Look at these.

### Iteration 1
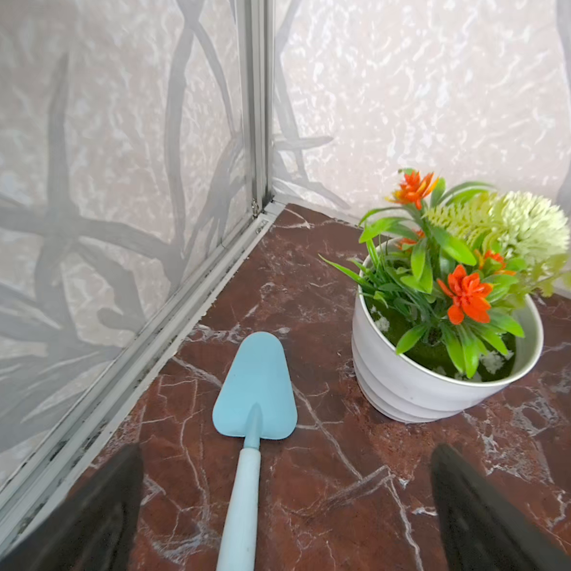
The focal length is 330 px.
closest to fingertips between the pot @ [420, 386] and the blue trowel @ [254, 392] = The pot

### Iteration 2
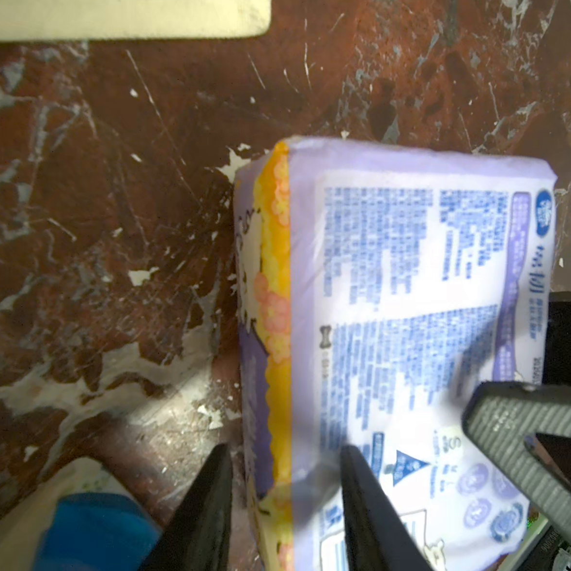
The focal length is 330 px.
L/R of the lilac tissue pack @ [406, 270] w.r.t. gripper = Right

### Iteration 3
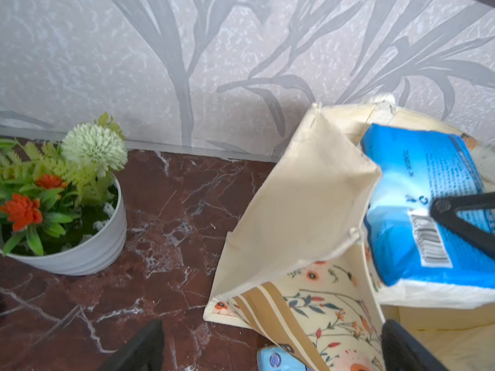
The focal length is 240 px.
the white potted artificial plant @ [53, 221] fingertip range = 26.1 cm

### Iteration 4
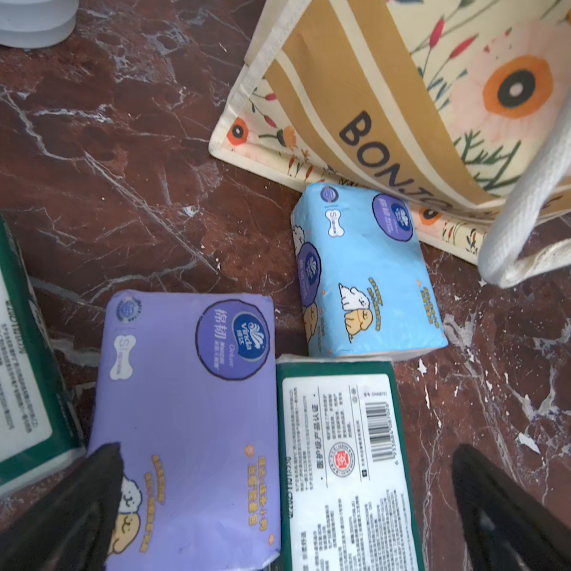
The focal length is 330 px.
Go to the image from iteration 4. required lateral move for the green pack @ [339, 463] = Right
